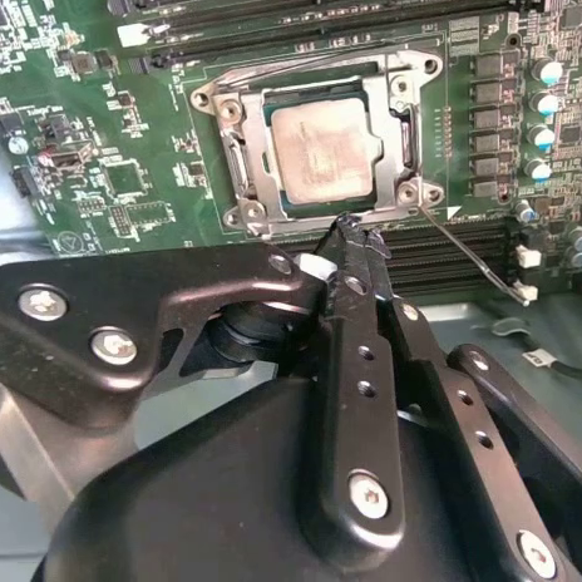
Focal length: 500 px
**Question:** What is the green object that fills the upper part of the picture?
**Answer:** A circuit board

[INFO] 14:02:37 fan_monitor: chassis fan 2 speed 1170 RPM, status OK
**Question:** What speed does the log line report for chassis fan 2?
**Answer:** The log line reports a speed of 1170 RPM for chassis fan 2.

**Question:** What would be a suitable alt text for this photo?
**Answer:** A black robotic gripper reaches toward a processor socket on a green circuit board.

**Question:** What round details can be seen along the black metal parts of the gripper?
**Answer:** They have shiny silver screw heads and some small round holes.

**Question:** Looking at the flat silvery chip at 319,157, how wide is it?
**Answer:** about 4.4 cm

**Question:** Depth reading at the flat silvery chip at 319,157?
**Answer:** about 21.0 cm

